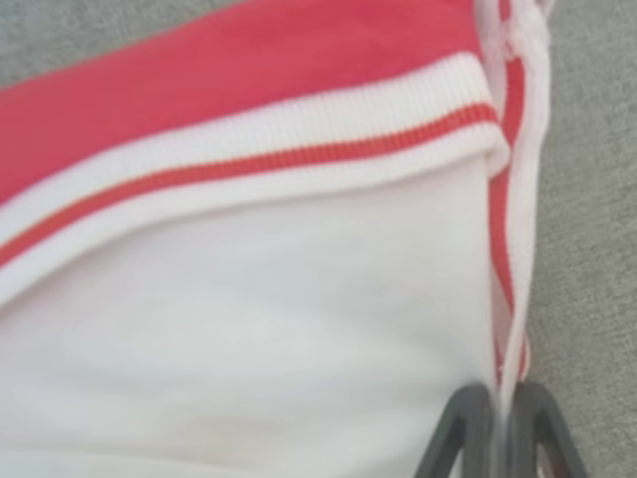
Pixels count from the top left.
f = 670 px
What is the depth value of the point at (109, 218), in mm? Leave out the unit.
135
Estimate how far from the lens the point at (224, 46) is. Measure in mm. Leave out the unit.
145
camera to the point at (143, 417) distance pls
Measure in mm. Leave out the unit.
132
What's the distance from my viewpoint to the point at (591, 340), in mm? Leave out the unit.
125
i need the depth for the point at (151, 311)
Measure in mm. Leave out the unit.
135
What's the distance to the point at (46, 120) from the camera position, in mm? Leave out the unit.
152
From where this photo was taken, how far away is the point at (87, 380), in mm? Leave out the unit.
135
